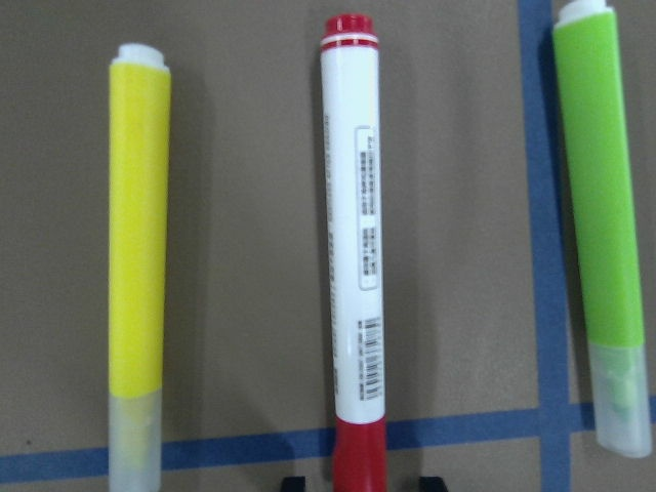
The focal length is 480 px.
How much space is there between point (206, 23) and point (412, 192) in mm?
77

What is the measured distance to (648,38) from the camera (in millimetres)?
138

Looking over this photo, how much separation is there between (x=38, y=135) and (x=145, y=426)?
0.091 meters

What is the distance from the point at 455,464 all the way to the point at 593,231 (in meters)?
0.086

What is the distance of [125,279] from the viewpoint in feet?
0.430

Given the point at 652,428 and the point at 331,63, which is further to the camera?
the point at 652,428

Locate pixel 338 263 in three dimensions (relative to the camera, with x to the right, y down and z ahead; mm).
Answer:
(3, 4, 132)

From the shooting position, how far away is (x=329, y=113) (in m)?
0.128

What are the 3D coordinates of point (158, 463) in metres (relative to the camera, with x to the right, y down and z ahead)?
(-0.052, 0.067, 0.147)

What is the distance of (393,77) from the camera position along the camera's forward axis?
13.8 cm

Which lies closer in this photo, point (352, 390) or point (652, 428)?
point (352, 390)

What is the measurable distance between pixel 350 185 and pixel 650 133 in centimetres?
9.3

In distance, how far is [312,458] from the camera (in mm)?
156

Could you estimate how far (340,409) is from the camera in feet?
0.457

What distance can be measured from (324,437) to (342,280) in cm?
5.7

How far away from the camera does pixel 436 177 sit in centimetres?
14.3

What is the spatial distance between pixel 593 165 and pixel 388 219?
0.058 meters

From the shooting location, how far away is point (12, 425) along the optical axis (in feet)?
0.500

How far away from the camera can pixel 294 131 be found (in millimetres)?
140

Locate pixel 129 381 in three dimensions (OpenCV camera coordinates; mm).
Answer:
(-57, 38, 136)
